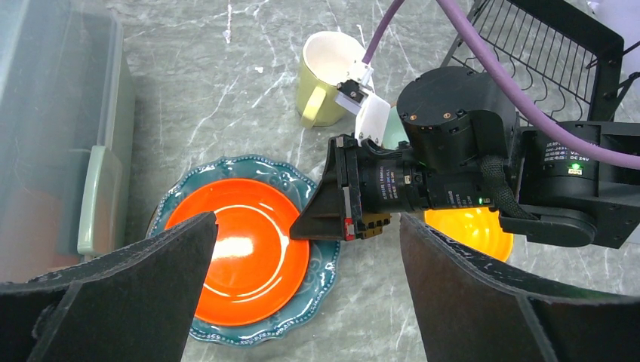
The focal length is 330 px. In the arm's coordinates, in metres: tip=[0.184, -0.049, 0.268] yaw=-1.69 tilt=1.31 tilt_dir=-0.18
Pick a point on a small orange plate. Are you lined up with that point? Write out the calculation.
Small orange plate: at (256, 271)
Spot straight below the gripper: (264, 281)
Error right in the image ≈ -0.008 m
Error up in the image ≈ 0.009 m
Image right, in the arm's axes = (cos(yaw), sin(yaw)) = (cos(-1.69), sin(-1.69)) = (-0.119, -0.993)
Image up, in the arm's axes = (-sin(yaw), cos(yaw)) = (0.993, -0.119)
Move = error right × image right + error up × image up = -0.008 × (-0.119, -0.993) + 0.009 × (0.993, -0.119) = (0.010, 0.007) m
New position = tip + move = (0.184, -0.049) + (0.010, 0.007) = (0.194, -0.042) m
Length of the move = √(0.010² + 0.007²) = 0.012 m
Lined up (within 0.02 m)? 0.012 < 0.02, so yes
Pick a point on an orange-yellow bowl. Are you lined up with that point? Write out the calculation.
Orange-yellow bowl: at (469, 225)
Spot straight below the gripper: (264, 281)
Error right in the image ≈ 0.270 m
Error up in the image ≈ 0.085 m
Image right, in the arm's axes = (cos(yaw), sin(yaw)) = (cos(-1.69), sin(-1.69)) = (-0.119, -0.993)
Image up, in the arm's axes = (-sin(yaw), cos(yaw)) = (0.993, -0.119)
Move = error right × image right + error up × image up = 0.270 × (-0.119, -0.993) + 0.085 × (0.993, -0.119) = (0.052, -0.278) m
New position = tip + move = (0.184, -0.049) + (0.052, -0.278) = (0.236, -0.327) m
Length of the move = √(0.052² + (-0.278)²) = 0.283 m
Lined up (within 0.02 m)? 0.283 ≥ 0.02, so no
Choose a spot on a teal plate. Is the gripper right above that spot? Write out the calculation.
Teal plate: at (250, 166)
Spot straight below the gripper: (264, 281)
Error right in the image ≈ -0.028 m
Error up in the image ≈ 0.130 m
Image right, in the arm's axes = (cos(yaw), sin(yaw)) = (cos(-1.69), sin(-1.69)) = (-0.119, -0.993)
Image up, in the arm's axes = (-sin(yaw), cos(yaw)) = (0.993, -0.119)
Move = error right × image right + error up × image up = -0.028 × (-0.119, -0.993) + 0.130 × (0.993, -0.119) = (0.132, 0.012) m
New position = tip + move = (0.184, -0.049) + (0.132, 0.012) = (0.316, -0.037) m
Length of the move = √(0.132² + 0.012²) = 0.133 m
Lined up (within 0.02 m)? 0.133 ≥ 0.02, so no
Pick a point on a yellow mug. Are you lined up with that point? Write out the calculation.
Yellow mug: at (332, 49)
Spot straight below the gripper: (264, 281)
Error right in the image ≈ 0.055 m
Error up in the image ≈ 0.271 m
Image right, in the arm's axes = (cos(yaw), sin(yaw)) = (cos(-1.69), sin(-1.69)) = (-0.119, -0.993)
Image up, in the arm's axes = (-sin(yaw), cos(yaw)) = (0.993, -0.119)
Move = error right × image right + error up × image up = 0.055 × (-0.119, -0.993) + 0.271 × (0.993, -0.119) = (0.263, -0.087) m
New position = tip + move = (0.184, -0.049) + (0.263, -0.087) = (0.447, -0.136) m
Length of the move = √(0.263² + (-0.087)²) = 0.277 m
Lined up (within 0.02 m)? 0.277 ≥ 0.02, so no
